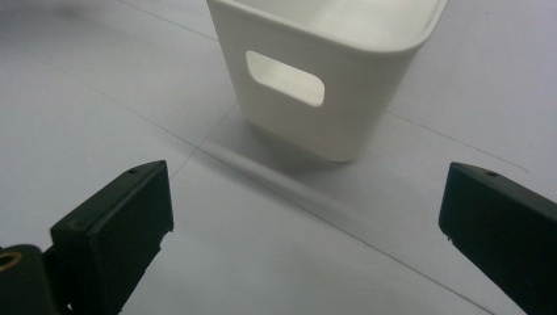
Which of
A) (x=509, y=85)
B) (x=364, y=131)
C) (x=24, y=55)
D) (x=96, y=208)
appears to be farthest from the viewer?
(x=24, y=55)

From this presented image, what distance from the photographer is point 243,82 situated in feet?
0.503

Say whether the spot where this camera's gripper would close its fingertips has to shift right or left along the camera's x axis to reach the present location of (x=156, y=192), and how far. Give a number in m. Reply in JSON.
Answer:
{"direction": "left", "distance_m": 0.043}

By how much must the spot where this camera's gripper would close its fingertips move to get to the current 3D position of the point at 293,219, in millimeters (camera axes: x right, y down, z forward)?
(0, 30, 54)

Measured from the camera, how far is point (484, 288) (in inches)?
5.75

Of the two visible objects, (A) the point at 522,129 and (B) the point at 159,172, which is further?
(A) the point at 522,129

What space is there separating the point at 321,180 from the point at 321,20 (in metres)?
0.149

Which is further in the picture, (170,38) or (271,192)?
(170,38)

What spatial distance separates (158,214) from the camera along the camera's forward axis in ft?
0.269

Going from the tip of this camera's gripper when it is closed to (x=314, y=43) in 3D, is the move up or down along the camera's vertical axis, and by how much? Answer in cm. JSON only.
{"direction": "up", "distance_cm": 4.8}

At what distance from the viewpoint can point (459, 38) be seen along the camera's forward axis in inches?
9.32

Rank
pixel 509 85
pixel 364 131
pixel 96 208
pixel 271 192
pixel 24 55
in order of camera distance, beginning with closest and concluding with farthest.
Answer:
pixel 96 208 < pixel 364 131 < pixel 271 192 < pixel 509 85 < pixel 24 55

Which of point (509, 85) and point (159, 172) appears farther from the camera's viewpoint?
point (509, 85)

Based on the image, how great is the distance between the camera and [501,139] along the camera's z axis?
7.40 inches

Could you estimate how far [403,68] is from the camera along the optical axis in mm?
107

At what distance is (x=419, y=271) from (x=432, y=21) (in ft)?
0.399

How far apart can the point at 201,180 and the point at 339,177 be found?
0.285ft

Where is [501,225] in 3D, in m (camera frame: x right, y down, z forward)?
(0.058, 0.018, 0.073)

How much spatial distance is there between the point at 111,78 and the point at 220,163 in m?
0.124

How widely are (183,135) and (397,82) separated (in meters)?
0.142

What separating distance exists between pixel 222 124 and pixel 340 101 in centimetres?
10.2

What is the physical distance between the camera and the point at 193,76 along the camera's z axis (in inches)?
8.86

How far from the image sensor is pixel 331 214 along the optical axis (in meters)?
0.167

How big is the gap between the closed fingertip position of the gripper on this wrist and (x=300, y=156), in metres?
0.075

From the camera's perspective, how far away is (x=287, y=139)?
181 mm

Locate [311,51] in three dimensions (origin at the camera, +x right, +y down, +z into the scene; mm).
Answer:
(13, -40, 107)

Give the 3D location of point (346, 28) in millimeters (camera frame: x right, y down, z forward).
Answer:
(58, -110, 242)
